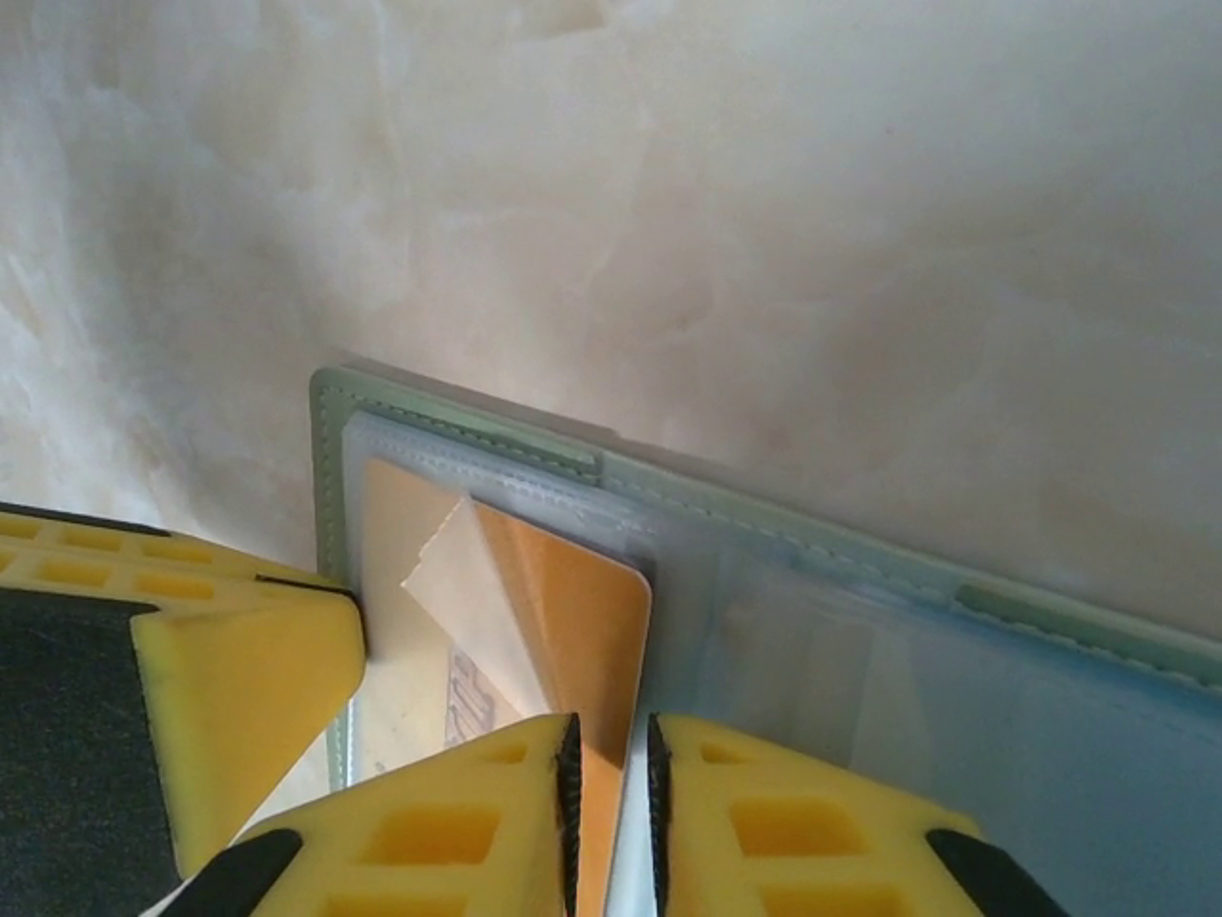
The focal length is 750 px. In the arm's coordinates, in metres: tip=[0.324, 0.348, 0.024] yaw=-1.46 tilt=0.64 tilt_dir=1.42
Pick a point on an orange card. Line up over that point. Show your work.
Orange card: at (583, 610)
Going straight down, the gripper lands at: (643, 725)
Error right in the picture ≈ -0.011 m
Error up in the picture ≈ 0.013 m
Picture right, in the arm's axes = (cos(yaw), sin(yaw)) = (cos(-1.46), sin(-1.46)) = (0.111, -0.994)
Picture up, in the arm's axes = (-sin(yaw), cos(yaw)) = (0.994, 0.111)
Move = error right · picture right + error up · picture up = -0.011 · (0.111, -0.994) + 0.013 · (0.994, 0.111) = (0.012, 0.012) m
Target = tip + move = (0.324, 0.348) + (0.012, 0.012) = (0.336, 0.360) m
Length of the move = √(0.012² + 0.012²) = 0.017 m
Lined up before moving (within 0.02 m)? 0.017 < 0.02, so yes
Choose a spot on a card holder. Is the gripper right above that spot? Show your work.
Card holder: at (860, 554)
Going straight down, the gripper lands at: (643, 725)
Error right in the picture ≈ 0.025 m
Error up in the picture ≈ 0.030 m
Picture right, in the arm's axes = (cos(yaw), sin(yaw)) = (cos(-1.46), sin(-1.46)) = (0.111, -0.994)
Picture up, in the arm's axes = (-sin(yaw), cos(yaw)) = (0.994, 0.111)
Move = error right · picture right + error up · picture up = 0.025 · (0.111, -0.994) + 0.030 · (0.994, 0.111) = (0.033, -0.022) m
Target = tip + move = (0.324, 0.348) + (0.033, -0.022) = (0.357, 0.326) m
Length of the move = √(0.033² + (-0.022)²) = 0.040 m
Lined up (within 0.02 m)? 0.040 ≥ 0.02, so no
